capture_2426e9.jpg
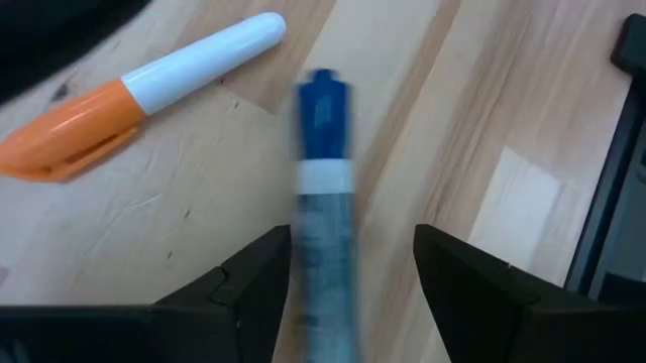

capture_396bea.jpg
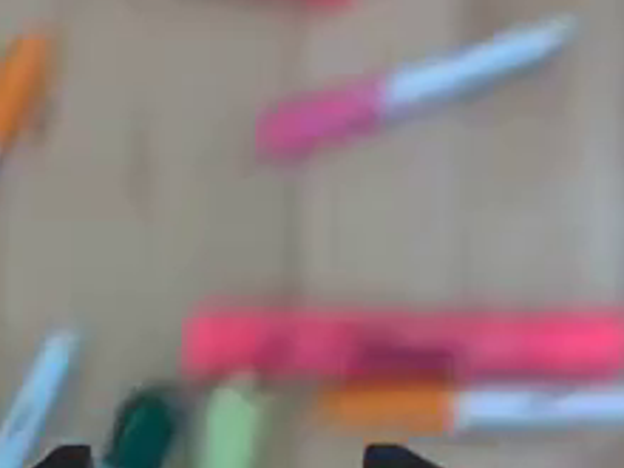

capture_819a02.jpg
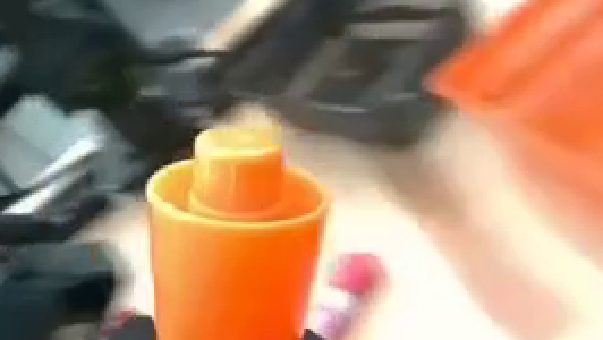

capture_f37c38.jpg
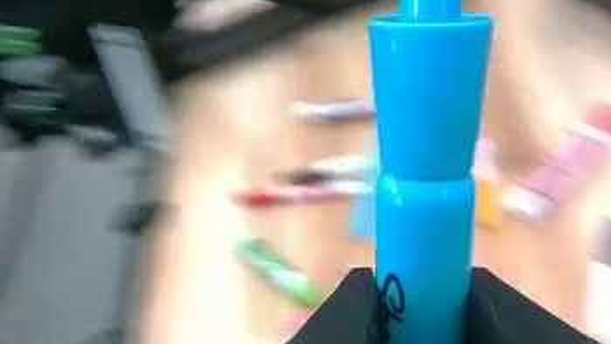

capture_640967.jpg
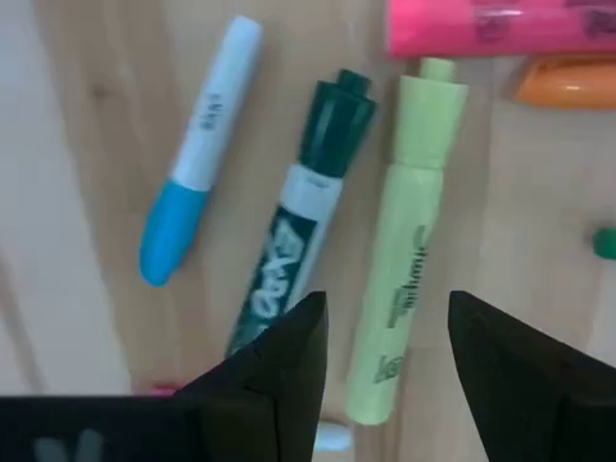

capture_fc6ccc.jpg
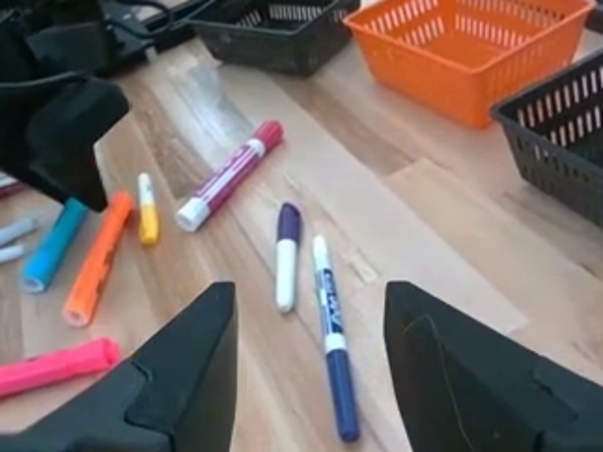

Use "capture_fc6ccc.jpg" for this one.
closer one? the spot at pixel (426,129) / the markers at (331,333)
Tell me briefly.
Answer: The markers at (331,333), I think.
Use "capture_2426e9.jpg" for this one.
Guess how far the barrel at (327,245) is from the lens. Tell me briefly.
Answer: Roughly 9.3 cm.
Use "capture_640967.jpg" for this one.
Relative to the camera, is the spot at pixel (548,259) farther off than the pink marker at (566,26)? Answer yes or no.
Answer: yes
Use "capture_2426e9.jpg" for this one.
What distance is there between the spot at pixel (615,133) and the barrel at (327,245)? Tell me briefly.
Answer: Around 13.4 cm, point to point.
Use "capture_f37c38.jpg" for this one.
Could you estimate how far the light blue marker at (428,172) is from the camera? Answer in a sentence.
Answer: Its depth is about 8.5 cm.
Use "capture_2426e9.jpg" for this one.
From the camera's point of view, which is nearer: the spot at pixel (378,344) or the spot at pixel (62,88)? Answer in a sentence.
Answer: The spot at pixel (62,88) is closer.
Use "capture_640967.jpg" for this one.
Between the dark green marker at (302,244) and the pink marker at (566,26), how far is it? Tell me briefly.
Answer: About 9.0 cm apart.
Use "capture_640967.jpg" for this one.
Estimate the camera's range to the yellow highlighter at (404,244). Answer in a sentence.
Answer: The depth is 12.1 cm.
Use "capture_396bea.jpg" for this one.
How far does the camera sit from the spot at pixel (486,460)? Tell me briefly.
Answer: Roughly 26.9 cm.
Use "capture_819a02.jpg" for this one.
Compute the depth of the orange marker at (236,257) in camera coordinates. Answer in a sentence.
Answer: I'd estimate 7.4 cm.
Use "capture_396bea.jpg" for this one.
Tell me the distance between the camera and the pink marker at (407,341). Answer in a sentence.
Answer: It's 25.6 cm away.
